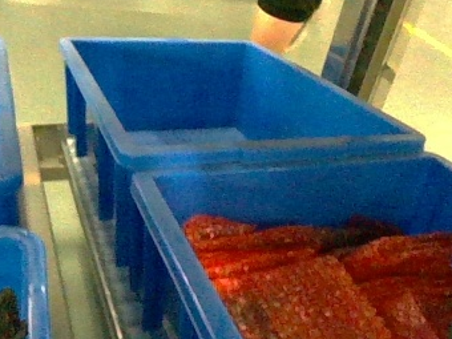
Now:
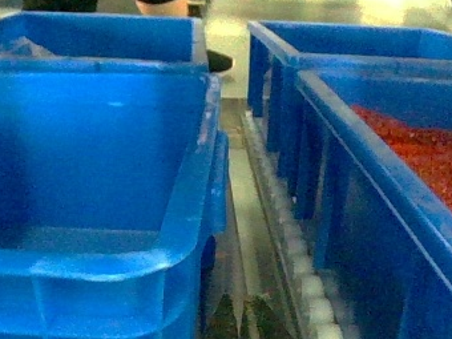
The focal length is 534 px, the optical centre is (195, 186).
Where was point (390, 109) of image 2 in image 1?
[236, 202]
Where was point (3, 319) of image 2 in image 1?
out of view
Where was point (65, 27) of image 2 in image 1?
out of view
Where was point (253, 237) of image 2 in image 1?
[94, 334]
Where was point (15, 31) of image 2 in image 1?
out of view
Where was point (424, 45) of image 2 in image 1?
[249, 63]
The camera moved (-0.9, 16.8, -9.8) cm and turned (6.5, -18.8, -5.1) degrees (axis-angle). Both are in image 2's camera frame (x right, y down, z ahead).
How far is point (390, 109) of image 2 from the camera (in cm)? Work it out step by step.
Same point in image 1: (236, 202)
Lens distortion: small
Corrected for the turn = (236, 202) rotated by (-6.5, 18.8, 5.1) degrees = (421, 280)
Parallax in y = 280 - 109 = 171 px
Pixels from centre = 280 - 186 = 94 px
Depth = (focal length · move down - pixels from centre · move ahead) / parallax = (534 · 16.8 - 94 · (-9.8)) / 171 = (8971.2 - (-921.2)) / 171 = 9892.4 / 171 = 57.9 cm
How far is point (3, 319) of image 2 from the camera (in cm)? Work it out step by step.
Same point in image 1: out of view, so can't triangulate
Depth by eye ≈ 18.8 cm
